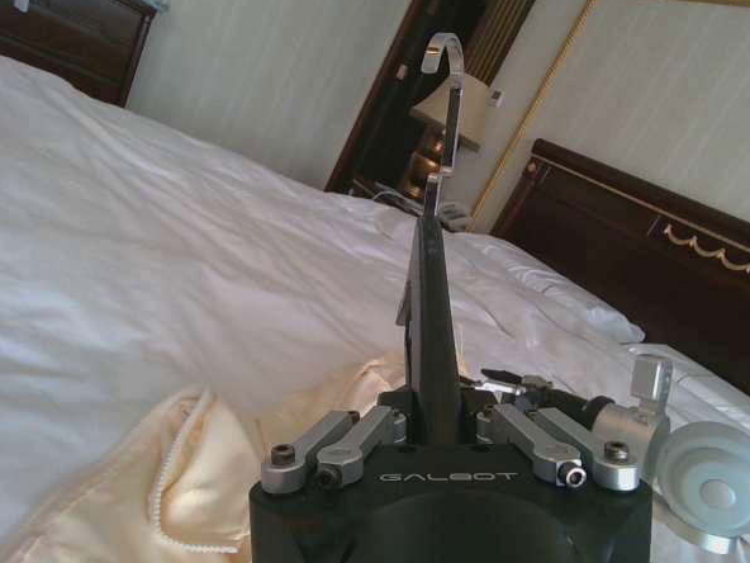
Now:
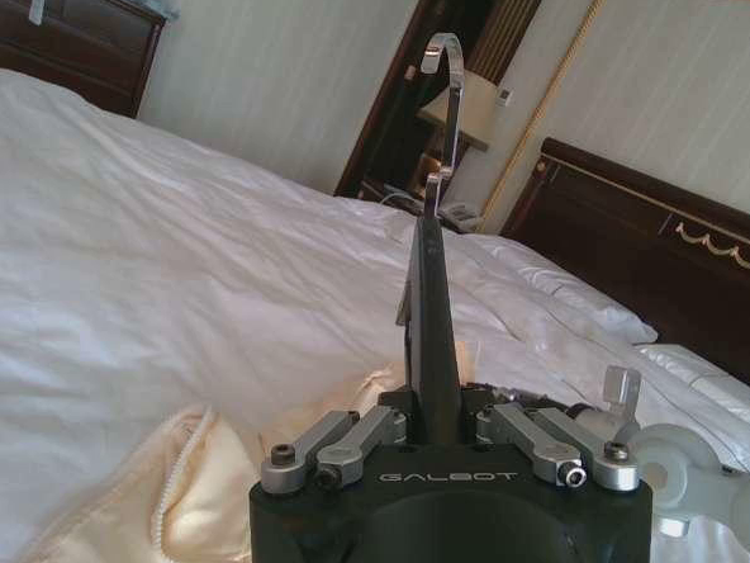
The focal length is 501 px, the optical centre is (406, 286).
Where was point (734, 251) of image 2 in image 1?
[720, 253]
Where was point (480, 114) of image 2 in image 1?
[471, 114]
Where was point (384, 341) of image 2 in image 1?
[379, 333]
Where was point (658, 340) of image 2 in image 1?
[645, 340]
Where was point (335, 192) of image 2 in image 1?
[325, 188]
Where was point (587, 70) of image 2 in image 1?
[578, 72]
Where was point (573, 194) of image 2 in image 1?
[563, 195]
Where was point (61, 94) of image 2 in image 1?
[50, 81]
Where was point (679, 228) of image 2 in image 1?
[667, 230]
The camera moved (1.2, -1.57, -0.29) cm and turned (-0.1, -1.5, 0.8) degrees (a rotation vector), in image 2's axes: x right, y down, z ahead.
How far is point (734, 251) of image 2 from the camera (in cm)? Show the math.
Match in image 1: (720, 253)
Lens distortion: small
With the camera's turn undone = (720, 253) rotated by (0.1, 1.5, -0.8) degrees = (738, 247)
Disparity in x = 738 - 734 = 4 px, too small to triangulate
Estimated depth: about 183.3 cm
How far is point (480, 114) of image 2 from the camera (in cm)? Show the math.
Match in image 1: (471, 114)
Lens distortion: small
With the camera's turn undone = (471, 114) rotated by (0.1, 1.5, -0.8) degrees = (482, 111)
Disparity in y = 111 - 114 = -3 px, too small to triangulate
Estimated depth: about 262.0 cm
